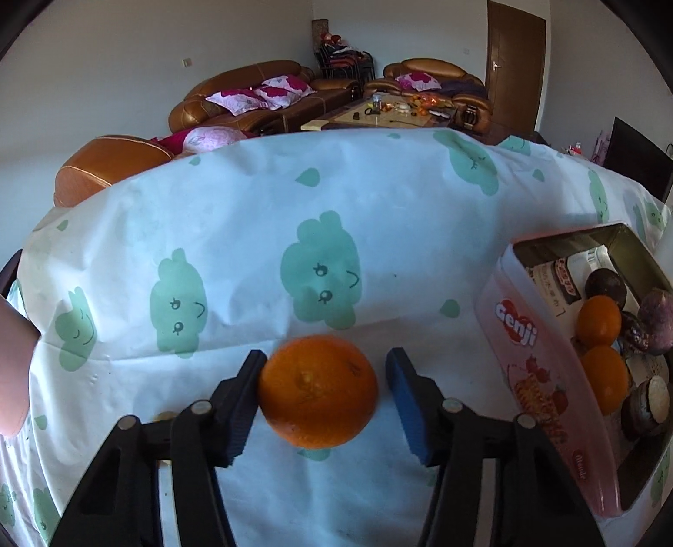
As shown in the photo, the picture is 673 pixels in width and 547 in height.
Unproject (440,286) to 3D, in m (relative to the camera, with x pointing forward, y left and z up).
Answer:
(0.149, -0.061, -0.007)

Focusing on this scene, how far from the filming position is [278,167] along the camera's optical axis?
0.147 m

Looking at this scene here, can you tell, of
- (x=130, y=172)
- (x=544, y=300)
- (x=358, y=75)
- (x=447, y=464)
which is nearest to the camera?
(x=447, y=464)

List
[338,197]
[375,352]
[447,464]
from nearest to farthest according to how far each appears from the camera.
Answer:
[447,464] → [375,352] → [338,197]

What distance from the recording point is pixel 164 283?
14.2 centimetres

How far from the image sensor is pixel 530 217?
147 mm

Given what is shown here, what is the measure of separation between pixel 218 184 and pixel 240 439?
0.456 ft

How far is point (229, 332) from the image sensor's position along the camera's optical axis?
136mm

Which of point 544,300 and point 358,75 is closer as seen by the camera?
point 544,300

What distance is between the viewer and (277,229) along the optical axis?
14.5 cm

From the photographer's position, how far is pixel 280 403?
84 millimetres

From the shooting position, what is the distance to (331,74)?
9.871ft

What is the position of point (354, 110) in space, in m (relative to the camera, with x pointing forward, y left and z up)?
(1.540, -0.130, 1.092)

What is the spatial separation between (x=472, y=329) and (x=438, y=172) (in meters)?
0.095

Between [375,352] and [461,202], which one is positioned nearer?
[375,352]

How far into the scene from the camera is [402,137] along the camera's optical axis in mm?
152

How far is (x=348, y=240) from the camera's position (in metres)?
0.146

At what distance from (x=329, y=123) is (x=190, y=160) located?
1.460 m

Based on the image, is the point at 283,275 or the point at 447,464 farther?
the point at 283,275

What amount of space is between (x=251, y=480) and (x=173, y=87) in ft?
9.010

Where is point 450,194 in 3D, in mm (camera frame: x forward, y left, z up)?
(149, -70, 49)

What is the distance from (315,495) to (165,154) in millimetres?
1082

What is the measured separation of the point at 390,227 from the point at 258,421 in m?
0.122
